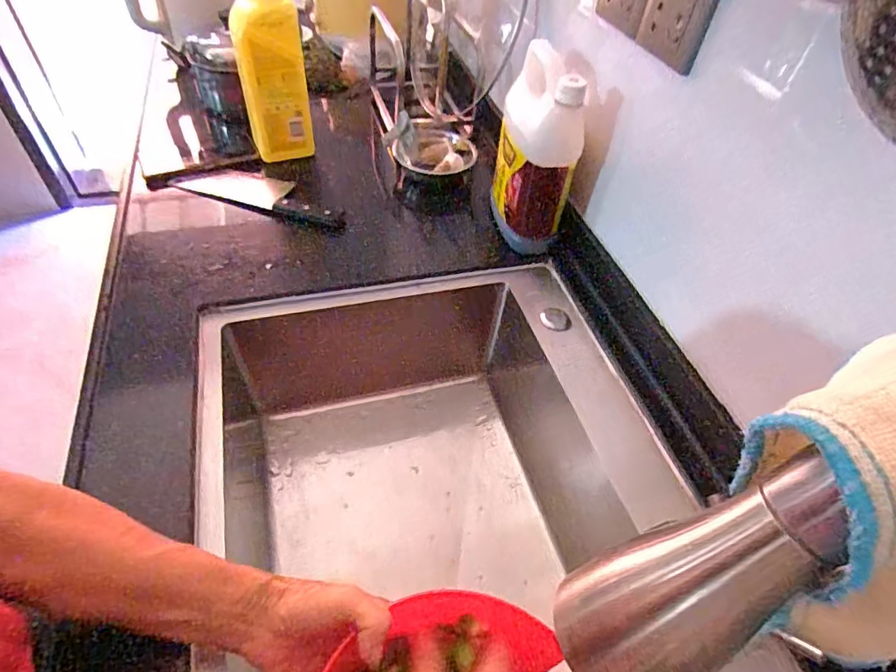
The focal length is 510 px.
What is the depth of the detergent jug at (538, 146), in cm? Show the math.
Edge pixels: (551, 44), (520, 254)
True size: about 26.9 cm
Size in the image = sqrt((551 - 520)^2 + (254 - 44)^2) = 212 px
Depth = focal length * true size / size in the image = 510 * 26.9 / 212 = 64.7 cm
